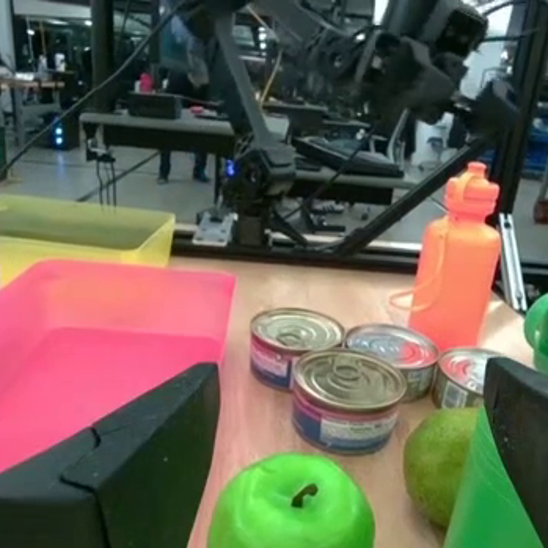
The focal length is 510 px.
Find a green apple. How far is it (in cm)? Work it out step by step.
Pixel: (291, 515)
Edges: (215, 509), (371, 509)
Size in the image = 371 − 215 = 156 px
Real size ≈ 7.0 cm
Distance from the camera = focal length × real size ÷ size in the image = 510 × 7.0 ÷ 156 = 22.9 cm
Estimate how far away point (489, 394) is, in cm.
10.6
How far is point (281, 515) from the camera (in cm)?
21.7
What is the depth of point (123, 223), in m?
0.710
